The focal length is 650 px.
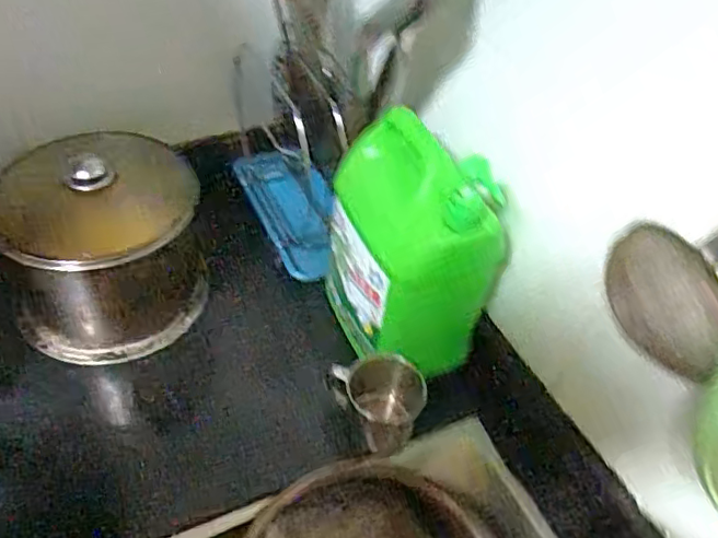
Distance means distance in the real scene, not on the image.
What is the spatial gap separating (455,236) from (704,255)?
8.78 inches

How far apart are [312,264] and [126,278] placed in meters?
0.26

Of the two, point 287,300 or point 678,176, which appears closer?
point 287,300

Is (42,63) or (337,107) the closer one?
(337,107)

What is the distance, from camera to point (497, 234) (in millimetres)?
628

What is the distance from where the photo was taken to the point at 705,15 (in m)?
1.03

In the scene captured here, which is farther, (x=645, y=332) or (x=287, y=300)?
(x=287, y=300)

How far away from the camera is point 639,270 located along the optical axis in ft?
1.60

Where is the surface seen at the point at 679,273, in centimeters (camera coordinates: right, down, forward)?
(22.0, 0.3, 46.3)

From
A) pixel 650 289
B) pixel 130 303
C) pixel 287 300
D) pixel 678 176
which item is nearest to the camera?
pixel 650 289

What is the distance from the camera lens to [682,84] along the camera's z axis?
1060mm

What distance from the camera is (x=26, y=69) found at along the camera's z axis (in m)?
0.89

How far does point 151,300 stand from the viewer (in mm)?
730

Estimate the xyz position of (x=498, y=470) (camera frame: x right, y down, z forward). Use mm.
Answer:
(154, 224, 733)

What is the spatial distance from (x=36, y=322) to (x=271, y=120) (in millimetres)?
418

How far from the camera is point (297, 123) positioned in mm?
754

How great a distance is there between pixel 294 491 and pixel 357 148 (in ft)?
1.19

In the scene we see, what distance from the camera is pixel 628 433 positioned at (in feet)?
2.07

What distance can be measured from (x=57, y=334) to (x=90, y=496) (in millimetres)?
202

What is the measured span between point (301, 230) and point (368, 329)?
223mm

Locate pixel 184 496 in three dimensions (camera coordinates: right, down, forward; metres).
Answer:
(-0.221, 0.289, 0.814)

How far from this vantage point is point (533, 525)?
0.71 metres

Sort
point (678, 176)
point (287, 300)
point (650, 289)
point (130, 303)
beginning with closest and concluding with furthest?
point (650, 289)
point (130, 303)
point (287, 300)
point (678, 176)
